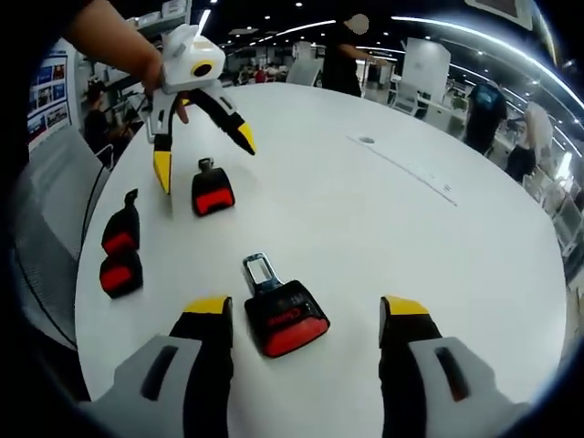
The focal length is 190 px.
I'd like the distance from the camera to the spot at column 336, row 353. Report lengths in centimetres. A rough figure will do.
12 cm
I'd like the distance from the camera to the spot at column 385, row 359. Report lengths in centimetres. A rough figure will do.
6 cm
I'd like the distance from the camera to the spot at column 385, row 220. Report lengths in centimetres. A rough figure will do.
22 cm
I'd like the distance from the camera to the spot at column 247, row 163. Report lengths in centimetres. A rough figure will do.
32 cm
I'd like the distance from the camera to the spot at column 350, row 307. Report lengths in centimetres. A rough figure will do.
14 cm
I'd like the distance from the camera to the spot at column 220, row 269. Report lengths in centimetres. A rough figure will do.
17 cm
